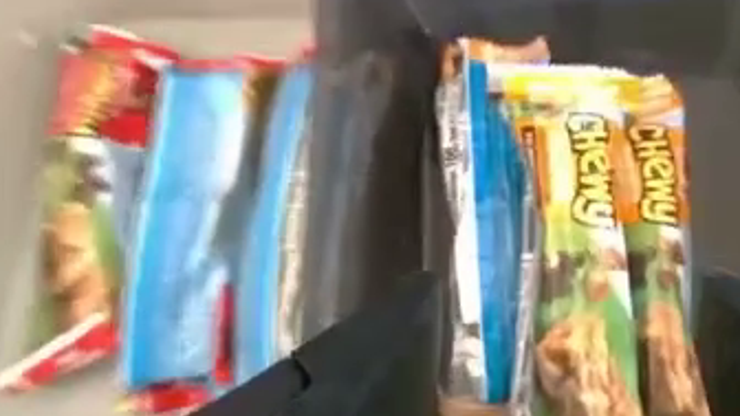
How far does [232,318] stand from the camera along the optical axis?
0.751 feet

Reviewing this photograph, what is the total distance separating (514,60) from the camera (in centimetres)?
21.0

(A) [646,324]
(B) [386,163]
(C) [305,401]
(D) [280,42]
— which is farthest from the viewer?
(D) [280,42]

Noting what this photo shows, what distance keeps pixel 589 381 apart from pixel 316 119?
0.299 feet

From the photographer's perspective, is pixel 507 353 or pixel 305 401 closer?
pixel 305 401

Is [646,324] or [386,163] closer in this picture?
[646,324]

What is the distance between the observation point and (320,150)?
180mm

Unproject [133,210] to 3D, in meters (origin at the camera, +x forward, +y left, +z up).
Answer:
(0.246, 0.074, 0.000)

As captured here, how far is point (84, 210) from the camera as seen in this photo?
24.4 cm

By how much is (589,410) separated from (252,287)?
108mm

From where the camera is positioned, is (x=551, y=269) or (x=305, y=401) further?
(x=551, y=269)

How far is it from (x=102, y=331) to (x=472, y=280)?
0.383ft

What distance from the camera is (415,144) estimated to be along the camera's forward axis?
231 millimetres

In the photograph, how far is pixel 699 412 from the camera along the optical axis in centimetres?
17.0

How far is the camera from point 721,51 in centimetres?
22.2

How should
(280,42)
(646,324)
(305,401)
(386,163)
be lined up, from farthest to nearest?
(280,42), (386,163), (646,324), (305,401)

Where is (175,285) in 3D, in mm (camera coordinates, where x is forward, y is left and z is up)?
(233, 58, -23)

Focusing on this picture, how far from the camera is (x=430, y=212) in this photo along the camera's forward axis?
231mm

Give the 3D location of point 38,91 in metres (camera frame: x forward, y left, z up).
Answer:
(0.279, 0.117, 0.042)

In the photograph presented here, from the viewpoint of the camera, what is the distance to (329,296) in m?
0.179

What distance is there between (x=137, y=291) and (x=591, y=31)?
16.8cm

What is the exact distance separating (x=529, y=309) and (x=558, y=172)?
0.037 meters

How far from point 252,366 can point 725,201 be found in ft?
0.504
